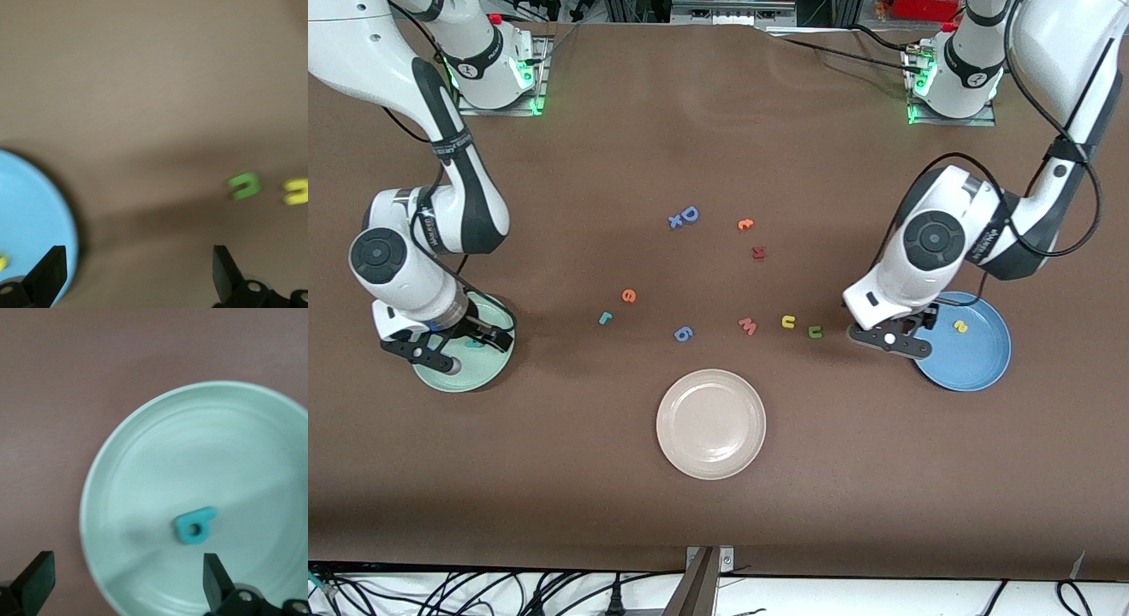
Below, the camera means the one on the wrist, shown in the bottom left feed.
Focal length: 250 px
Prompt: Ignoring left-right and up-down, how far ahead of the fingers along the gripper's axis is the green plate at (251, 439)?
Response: 4.5 centimetres ahead.

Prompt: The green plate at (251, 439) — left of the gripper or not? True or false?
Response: False.

